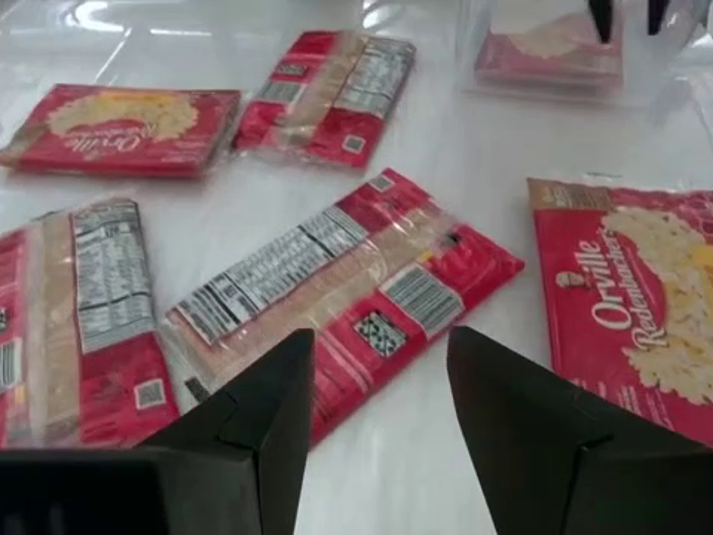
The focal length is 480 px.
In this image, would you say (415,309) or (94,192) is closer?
(415,309)

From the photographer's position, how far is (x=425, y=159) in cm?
33.0

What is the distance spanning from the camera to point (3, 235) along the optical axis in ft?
0.923

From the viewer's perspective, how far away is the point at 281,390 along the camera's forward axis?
0.074 m

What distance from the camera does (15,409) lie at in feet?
0.686

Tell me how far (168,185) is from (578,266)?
25.5 cm

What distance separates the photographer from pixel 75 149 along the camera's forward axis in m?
0.327

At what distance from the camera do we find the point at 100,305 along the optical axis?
24.1 cm

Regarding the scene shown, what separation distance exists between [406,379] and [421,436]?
27 mm

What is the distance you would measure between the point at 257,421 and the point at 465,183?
0.894ft

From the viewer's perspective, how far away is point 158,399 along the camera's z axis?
212 mm

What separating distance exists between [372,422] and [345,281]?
7.2cm

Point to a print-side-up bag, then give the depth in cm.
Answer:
[334, 290], 24.5 cm

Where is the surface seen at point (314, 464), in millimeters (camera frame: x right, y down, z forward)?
(-18, 84, 204)

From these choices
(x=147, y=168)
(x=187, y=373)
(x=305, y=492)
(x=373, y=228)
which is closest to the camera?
(x=305, y=492)

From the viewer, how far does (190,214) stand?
0.988 ft

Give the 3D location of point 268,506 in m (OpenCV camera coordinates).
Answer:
(-0.012, 0.033, 0.066)
